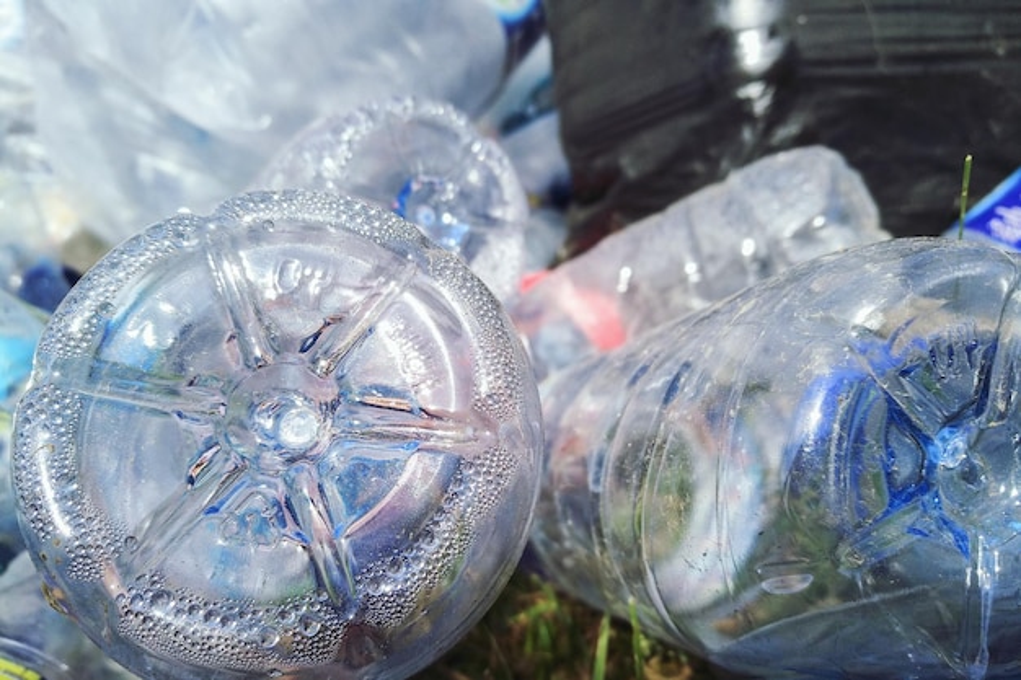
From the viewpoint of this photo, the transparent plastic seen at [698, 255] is 65.3 centimeters away.
